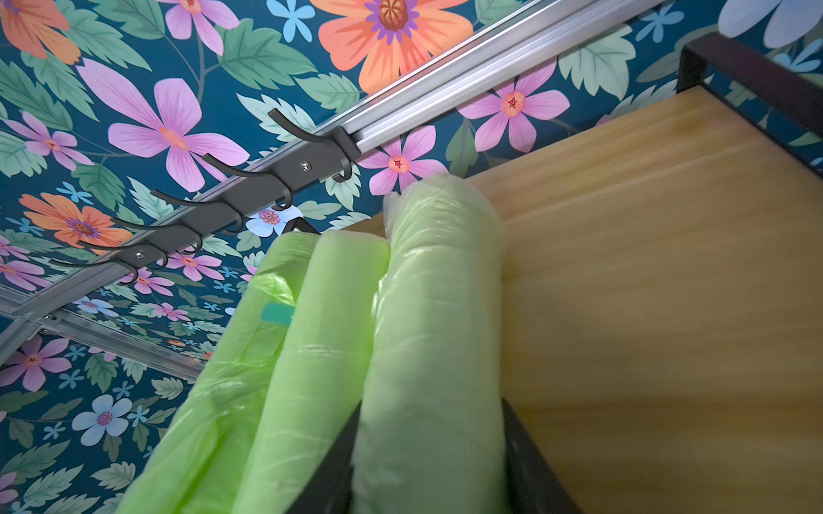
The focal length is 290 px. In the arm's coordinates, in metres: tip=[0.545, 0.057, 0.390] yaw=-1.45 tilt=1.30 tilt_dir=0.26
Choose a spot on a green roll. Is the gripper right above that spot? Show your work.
Green roll: at (315, 388)
Spot straight below the gripper: (470, 439)
Error right in the picture ~ -0.034 m
Error up in the picture ~ 0.006 m
Picture right, in the arm's axes = (cos(yaw), sin(yaw)) = (cos(-1.45), sin(-1.45)) = (0.121, -0.993)
Picture up, in the arm's axes = (-sin(yaw), cos(yaw)) = (0.993, 0.121)
Move = error right * picture right + error up * picture up = -0.034 * (0.121, -0.993) + 0.006 * (0.993, 0.121) = (0.002, 0.034) m
New position = tip + move = (0.545, 0.057) + (0.002, 0.034) = (0.547, 0.091) m
Length of the move = sqrt(0.002**2 + 0.034**2) = 0.034 m
Lined up (within 0.02 m)? 0.034 >= 0.02, so no
